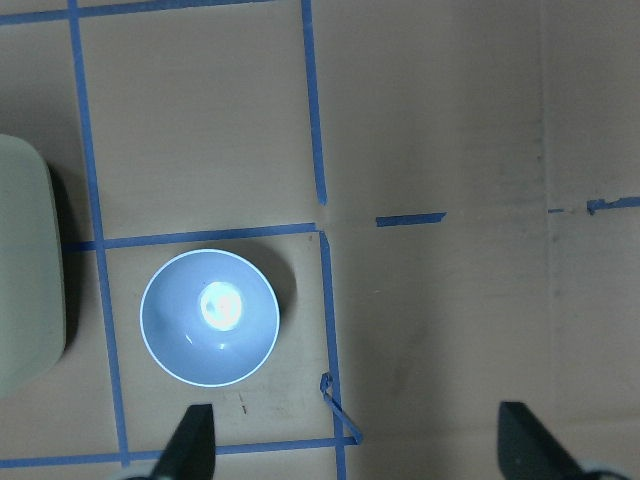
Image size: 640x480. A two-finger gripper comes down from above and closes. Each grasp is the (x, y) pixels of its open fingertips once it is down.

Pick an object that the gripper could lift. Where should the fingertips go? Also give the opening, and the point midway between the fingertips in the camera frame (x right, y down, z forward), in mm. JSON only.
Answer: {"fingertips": [[138, 337], [197, 305]], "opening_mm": 71, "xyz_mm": [-163, 86, 481]}

